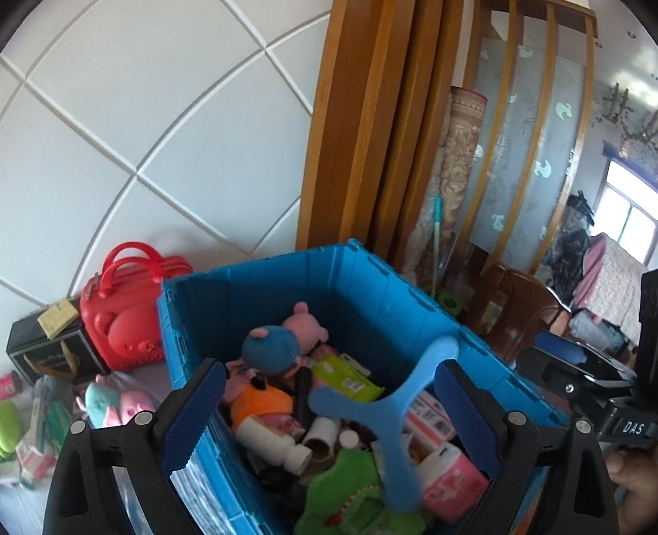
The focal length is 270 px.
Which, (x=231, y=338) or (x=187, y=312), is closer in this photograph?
(x=187, y=312)

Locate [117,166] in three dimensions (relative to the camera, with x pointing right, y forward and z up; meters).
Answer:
(-0.464, 0.424, 0.232)

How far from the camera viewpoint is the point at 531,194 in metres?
0.978

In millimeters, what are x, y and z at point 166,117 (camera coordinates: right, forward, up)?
(-358, 448, 338)

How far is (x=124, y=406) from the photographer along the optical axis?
378 millimetres

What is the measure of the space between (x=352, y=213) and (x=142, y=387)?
2.419 ft

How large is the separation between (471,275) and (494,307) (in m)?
0.493

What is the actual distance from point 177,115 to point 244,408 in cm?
61.0

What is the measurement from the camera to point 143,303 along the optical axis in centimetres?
45.9

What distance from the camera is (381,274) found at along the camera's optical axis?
520 mm

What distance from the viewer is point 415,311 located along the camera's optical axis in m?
0.461

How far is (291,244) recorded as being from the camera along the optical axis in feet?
2.906

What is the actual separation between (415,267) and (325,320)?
2.260ft

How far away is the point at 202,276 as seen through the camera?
43.2cm

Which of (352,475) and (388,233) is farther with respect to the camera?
(388,233)

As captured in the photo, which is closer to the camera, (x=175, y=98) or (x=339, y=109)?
(x=175, y=98)

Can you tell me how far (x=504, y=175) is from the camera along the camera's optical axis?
106.7 cm

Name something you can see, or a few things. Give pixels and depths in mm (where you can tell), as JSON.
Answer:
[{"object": "blue crate", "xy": [267, 300], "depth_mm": 531}, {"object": "blue boomerang", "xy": [395, 418]}, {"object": "bench", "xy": [14, 509]}]
